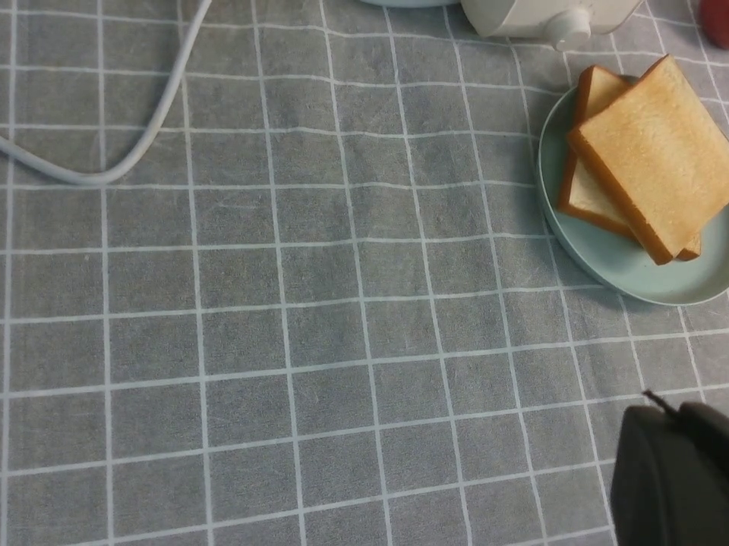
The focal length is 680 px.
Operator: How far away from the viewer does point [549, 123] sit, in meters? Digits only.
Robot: 0.492
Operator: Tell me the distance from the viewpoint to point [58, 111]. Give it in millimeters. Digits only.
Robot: 403
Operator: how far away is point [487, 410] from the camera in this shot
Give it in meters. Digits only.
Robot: 0.429
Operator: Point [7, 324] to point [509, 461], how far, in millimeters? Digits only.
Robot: 293
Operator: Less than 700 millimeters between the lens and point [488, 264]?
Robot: Yes
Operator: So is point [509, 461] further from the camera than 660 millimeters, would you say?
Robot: No
